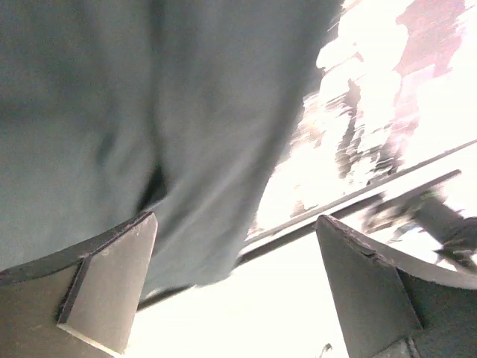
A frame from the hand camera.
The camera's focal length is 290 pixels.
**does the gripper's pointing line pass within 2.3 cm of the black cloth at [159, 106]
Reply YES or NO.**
NO.

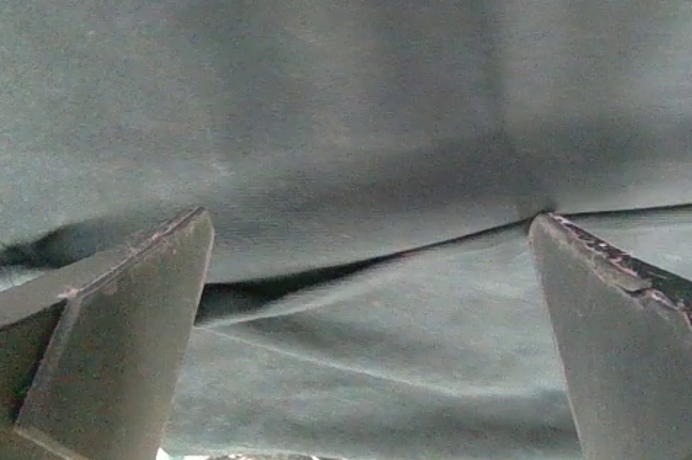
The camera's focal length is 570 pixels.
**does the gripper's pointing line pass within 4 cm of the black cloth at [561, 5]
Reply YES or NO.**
NO.

